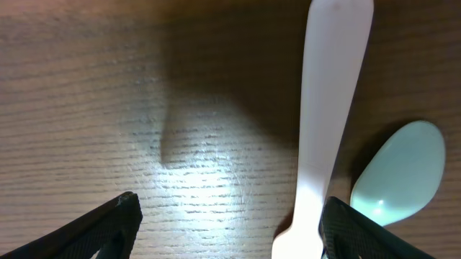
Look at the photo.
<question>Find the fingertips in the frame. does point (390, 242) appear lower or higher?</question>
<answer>Lower.</answer>
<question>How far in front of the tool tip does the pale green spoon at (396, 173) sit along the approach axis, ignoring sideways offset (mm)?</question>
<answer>About 13 mm.</answer>
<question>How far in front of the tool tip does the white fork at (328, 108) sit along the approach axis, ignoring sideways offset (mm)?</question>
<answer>About 20 mm.</answer>
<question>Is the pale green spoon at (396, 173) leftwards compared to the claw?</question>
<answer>Nope.</answer>
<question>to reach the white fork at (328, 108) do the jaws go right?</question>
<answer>Yep.</answer>
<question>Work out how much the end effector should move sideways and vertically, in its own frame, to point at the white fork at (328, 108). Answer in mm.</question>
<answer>Right: 41 mm, up: 39 mm.</answer>
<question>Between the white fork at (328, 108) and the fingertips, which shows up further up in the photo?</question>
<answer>The white fork at (328, 108).</answer>
